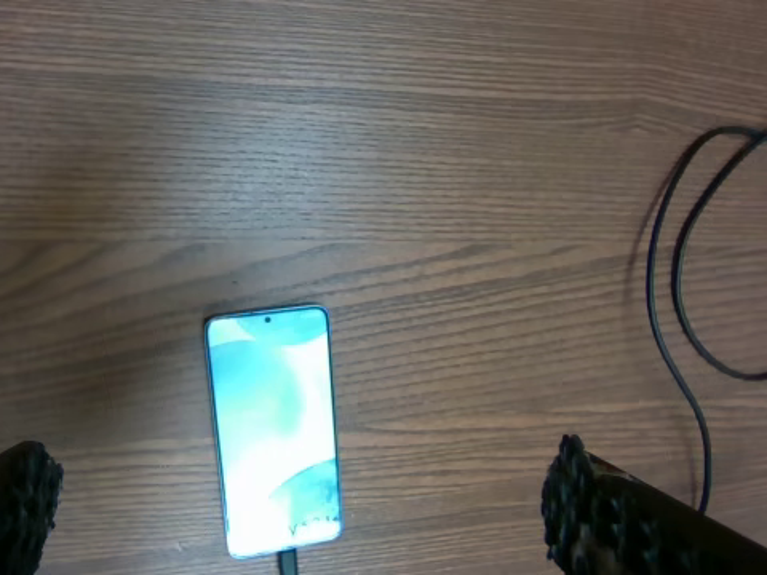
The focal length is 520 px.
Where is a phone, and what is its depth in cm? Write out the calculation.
Pixel: (269, 356)
Edges: (217, 437), (334, 425)
Span in the image = √((334 - 217)² + (437 - 425)²) = 118 px
True span ≈ 7.3 cm
Distance from the camera = focal length · true span / span in the image = 520 · 7.3 / 118 = 32.2 cm
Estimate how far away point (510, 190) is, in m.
0.34
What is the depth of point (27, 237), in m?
0.28
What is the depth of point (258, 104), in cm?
29.8
